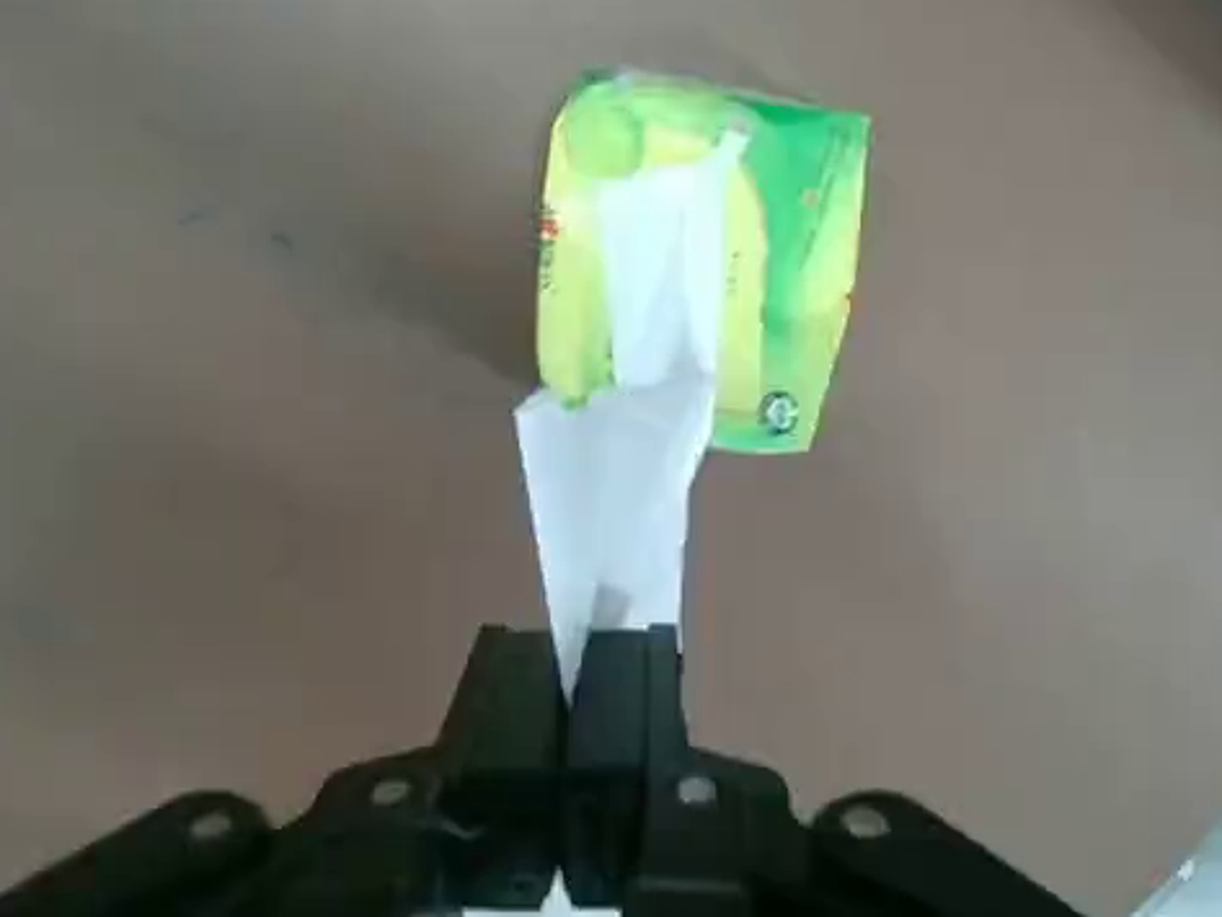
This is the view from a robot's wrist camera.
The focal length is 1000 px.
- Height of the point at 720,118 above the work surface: 5.5 cm
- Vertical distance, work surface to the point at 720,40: 0.0 cm
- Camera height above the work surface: 39.6 cm
